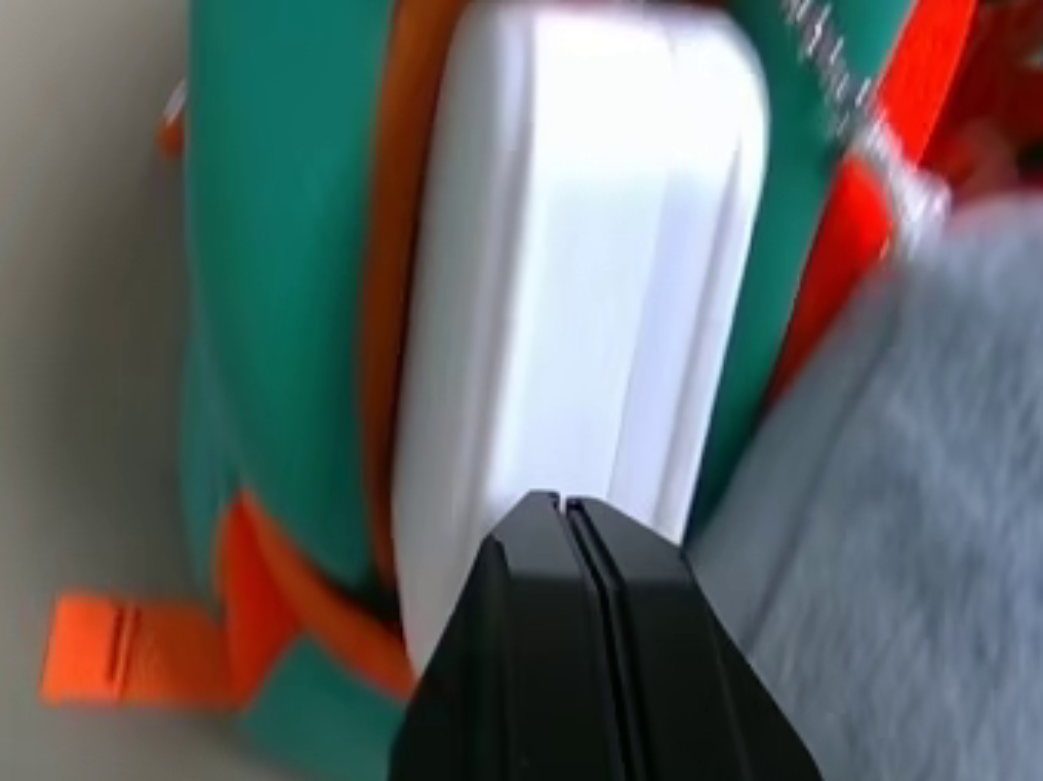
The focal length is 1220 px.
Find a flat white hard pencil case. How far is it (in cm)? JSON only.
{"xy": [573, 302], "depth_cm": 12.1}
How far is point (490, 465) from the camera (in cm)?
12.8
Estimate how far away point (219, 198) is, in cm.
12.9
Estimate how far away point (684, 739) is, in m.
0.09
